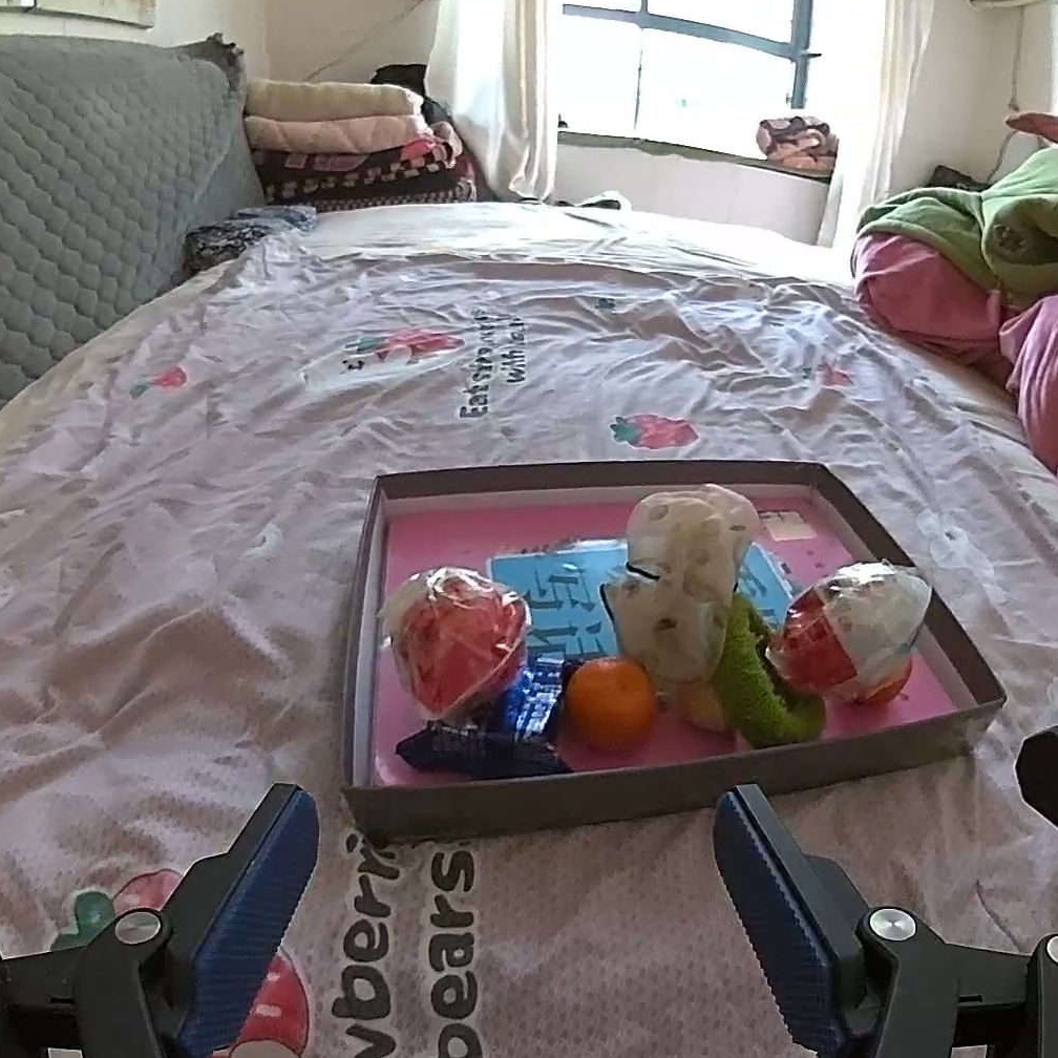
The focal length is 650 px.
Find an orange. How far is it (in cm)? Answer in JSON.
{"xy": [611, 705], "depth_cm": 25.7}
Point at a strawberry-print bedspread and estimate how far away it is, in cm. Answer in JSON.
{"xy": [57, 672], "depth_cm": 28.5}
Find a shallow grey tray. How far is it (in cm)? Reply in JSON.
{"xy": [611, 795], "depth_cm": 23.6}
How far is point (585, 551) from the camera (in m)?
0.38
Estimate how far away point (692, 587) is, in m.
0.26
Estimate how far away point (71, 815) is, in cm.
22.3
